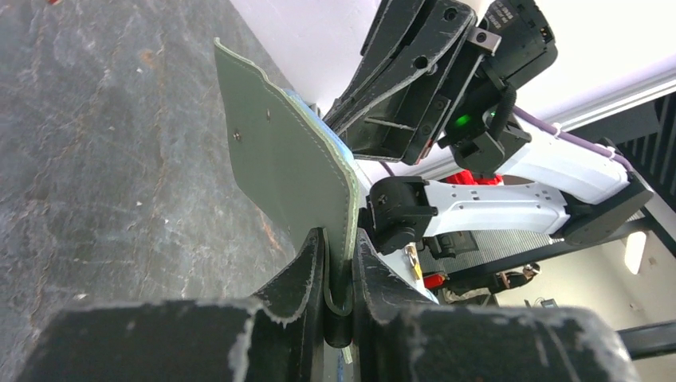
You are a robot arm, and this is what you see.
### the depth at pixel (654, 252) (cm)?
roughly 390.7 cm

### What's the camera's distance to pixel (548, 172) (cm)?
roughly 38.7 cm

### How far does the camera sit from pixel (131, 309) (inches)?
roughly 1.3 in

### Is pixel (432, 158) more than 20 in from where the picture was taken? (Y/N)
Y

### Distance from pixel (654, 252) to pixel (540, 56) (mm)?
roughly 5039 mm

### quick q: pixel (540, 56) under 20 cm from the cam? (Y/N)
N

